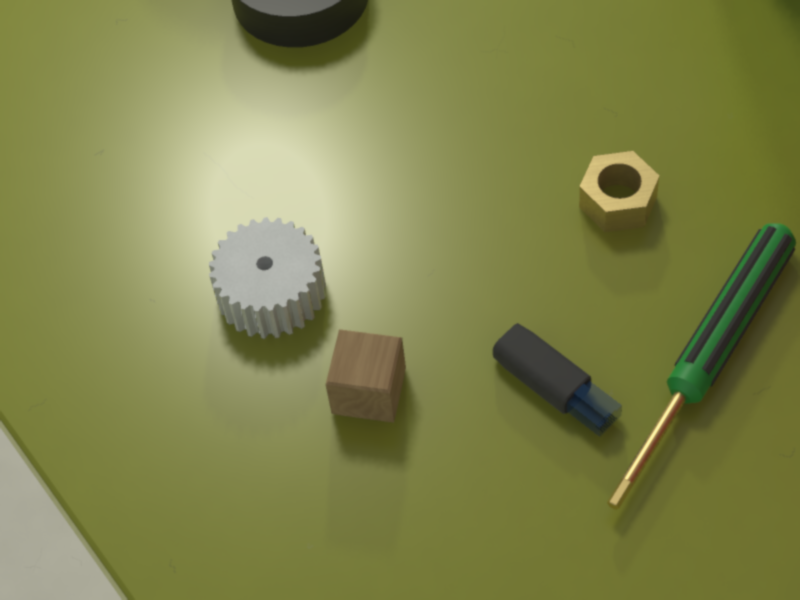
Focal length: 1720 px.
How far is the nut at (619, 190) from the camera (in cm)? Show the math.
True span ≈ 2.9 cm
Opposite edges: (619, 153), (619, 230)
Span in pixels = 230 − 153 = 77 px
Depth = focal length × true span / span in pixels = 1720 × 2.9 / 77 = 64.8 cm
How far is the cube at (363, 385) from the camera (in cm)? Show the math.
True span ≈ 3.0 cm
Opposite edges: (359, 417), (371, 333)
Span in pixels = √((371 − 359)² + (417 − 333)²) = 85 px
Depth = focal length × true span / span in pixels = 1720 × 3.0 / 85 = 60.7 cm
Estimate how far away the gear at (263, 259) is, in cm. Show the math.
True span ≈ 4.3 cm
Opposite edges: (252, 219), (282, 330)
Span in pixels = √((282 − 252)² + (330 − 219)²) = 115 px
Depth = focal length × true span / span in pixels = 1720 × 4.3 / 115 = 64.3 cm
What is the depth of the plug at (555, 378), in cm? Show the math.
True span ≈ 4.9 cm
Opposite edges: (502, 337), (612, 422)
Span in pixels = √((612 − 502)² + (422 − 337)²) = 139 px
Depth = focal length × true span / span in pixels = 1720 × 4.9 / 139 = 60.6 cm
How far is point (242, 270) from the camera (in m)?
0.619
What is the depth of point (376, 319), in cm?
62.6
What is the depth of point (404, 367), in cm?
60.9
